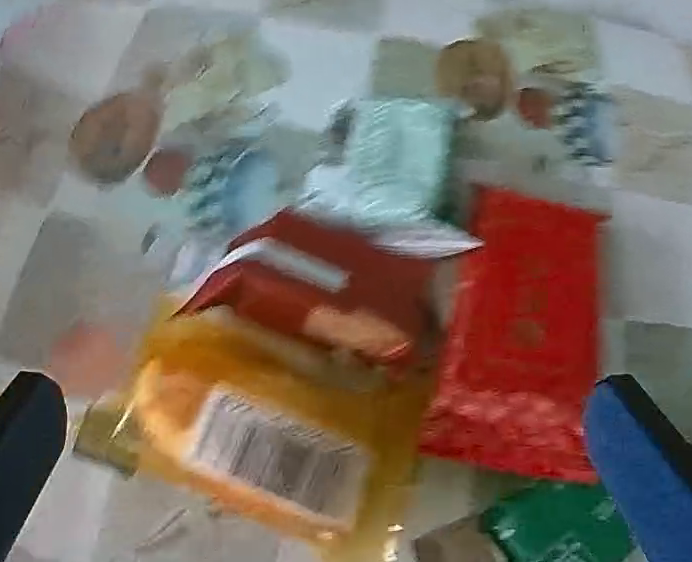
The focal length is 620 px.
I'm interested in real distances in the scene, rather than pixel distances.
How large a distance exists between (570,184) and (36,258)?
0.234 meters

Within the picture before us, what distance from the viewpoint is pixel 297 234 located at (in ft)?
0.685

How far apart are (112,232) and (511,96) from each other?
0.641 feet

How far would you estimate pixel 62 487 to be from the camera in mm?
192

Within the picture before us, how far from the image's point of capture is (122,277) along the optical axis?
22.9 cm

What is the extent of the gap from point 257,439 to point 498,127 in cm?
18.7

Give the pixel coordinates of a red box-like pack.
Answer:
(325, 287)

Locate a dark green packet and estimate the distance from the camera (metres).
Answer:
(565, 547), 0.176 metres

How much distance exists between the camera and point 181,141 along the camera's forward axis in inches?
10.19

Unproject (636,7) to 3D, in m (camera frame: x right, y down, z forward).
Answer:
(0.185, -0.166, 0.328)

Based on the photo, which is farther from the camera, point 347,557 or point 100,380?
point 100,380

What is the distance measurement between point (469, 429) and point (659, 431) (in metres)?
0.097

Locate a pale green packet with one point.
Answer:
(389, 155)

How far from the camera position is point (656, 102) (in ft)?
0.959

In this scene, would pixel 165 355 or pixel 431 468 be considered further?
pixel 431 468

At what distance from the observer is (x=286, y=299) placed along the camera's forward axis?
18.7 centimetres

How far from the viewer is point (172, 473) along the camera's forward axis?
166 millimetres

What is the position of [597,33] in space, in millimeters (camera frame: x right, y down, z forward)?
(147, -138, 312)

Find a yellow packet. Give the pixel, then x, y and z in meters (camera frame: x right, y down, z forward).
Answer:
(254,446), at (-0.024, 0.045, 0.161)

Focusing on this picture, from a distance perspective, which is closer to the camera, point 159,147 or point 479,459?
point 479,459

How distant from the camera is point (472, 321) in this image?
0.204 metres
